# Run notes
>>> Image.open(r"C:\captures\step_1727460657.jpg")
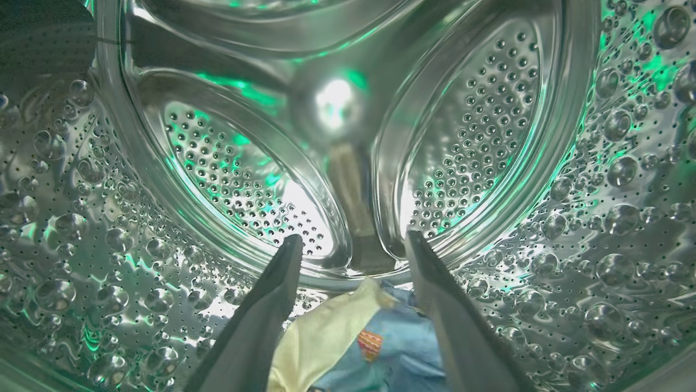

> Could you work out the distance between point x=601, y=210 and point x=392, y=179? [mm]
207
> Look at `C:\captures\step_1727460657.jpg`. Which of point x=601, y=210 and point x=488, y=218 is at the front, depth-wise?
point x=601, y=210
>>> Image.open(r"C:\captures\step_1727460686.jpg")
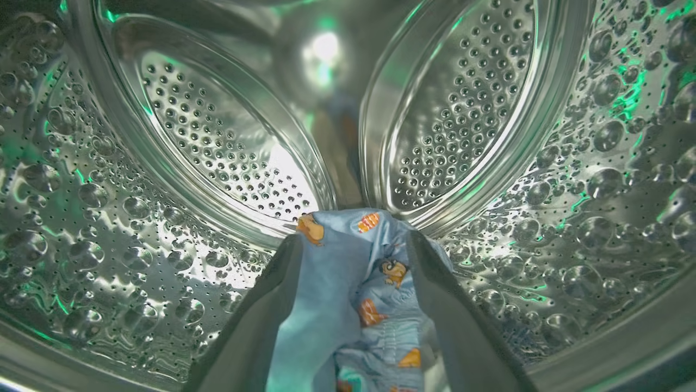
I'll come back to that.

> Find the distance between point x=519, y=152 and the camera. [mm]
320
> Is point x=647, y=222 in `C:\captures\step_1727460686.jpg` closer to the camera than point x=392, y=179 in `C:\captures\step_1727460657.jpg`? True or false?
true
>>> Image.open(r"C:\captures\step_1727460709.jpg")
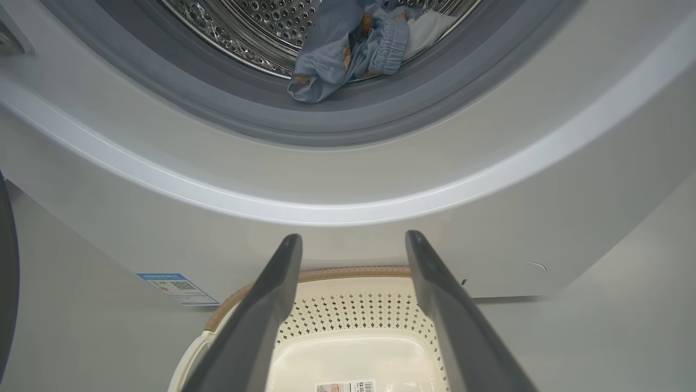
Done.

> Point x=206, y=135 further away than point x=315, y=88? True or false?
true
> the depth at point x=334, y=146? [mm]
229
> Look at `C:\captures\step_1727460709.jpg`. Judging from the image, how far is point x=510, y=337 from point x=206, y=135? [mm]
479
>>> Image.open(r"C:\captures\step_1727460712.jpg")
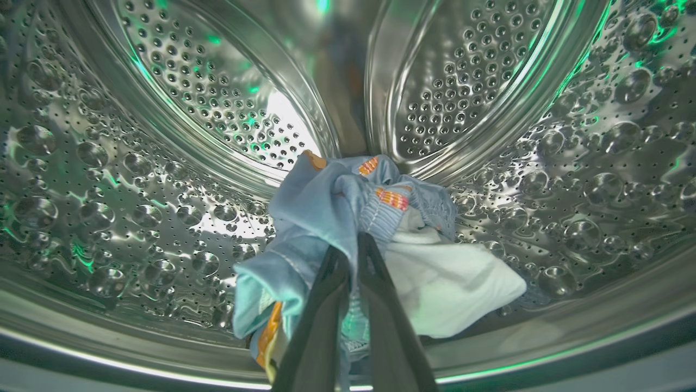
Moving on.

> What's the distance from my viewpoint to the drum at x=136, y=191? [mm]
286
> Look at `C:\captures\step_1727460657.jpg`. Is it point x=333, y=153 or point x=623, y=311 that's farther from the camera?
point x=333, y=153
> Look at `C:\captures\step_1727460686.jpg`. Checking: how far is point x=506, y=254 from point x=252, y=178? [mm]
336
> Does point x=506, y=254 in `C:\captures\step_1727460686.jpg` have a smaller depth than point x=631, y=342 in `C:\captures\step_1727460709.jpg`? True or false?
true
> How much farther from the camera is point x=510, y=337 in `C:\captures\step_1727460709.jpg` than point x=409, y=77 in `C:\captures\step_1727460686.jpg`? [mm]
103
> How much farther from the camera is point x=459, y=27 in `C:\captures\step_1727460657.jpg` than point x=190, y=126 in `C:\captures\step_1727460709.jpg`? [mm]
43
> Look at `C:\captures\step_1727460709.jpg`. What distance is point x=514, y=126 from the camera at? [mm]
195
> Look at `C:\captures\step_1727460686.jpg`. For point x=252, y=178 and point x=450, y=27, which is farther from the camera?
point x=252, y=178
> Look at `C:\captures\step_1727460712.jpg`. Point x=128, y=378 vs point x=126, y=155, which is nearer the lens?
point x=128, y=378
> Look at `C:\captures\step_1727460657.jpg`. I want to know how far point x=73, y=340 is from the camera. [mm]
212
